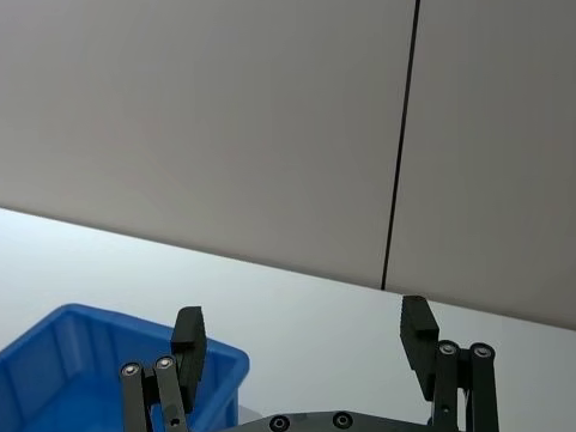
point (x=283, y=336) or the box @ (x=29, y=389) nearer camera ... The box @ (x=29, y=389)
point (x=14, y=303) distance to camera ... 21 in
point (x=173, y=190) camera depth ... 24 in
estimated 3D distance, point (x=173, y=190) to the box @ (x=29, y=389) ... 12 in
